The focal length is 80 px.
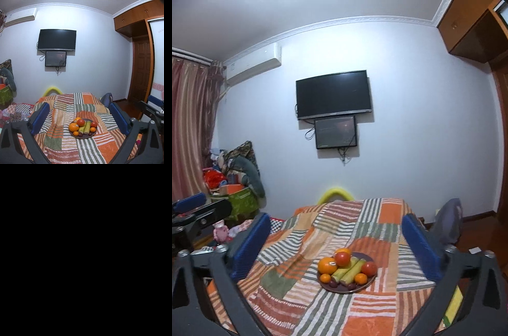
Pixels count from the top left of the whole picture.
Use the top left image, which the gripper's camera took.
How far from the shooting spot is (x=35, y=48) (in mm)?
1197

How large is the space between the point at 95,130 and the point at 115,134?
0.143 m

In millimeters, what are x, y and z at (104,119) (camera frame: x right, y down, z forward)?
(180, 304, 554)

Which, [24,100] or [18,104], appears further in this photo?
[24,100]

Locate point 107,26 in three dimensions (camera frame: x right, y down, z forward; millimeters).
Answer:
(657, -1392, 1513)

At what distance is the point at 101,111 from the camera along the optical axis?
719mm

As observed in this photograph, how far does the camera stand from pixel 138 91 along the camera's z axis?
1726 mm

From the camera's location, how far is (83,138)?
37.2cm

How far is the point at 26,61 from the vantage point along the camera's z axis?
119.3 centimetres

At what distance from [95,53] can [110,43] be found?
511mm

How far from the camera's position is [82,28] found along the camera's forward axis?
137.2 centimetres

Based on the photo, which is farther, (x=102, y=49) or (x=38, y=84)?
(x=102, y=49)

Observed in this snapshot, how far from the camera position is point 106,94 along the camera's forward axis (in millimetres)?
1720

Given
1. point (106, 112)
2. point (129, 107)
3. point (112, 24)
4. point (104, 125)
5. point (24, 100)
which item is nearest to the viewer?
point (104, 125)

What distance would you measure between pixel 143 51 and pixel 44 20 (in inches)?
97.83

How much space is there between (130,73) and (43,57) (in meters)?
2.293

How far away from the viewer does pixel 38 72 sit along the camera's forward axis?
132.5 centimetres
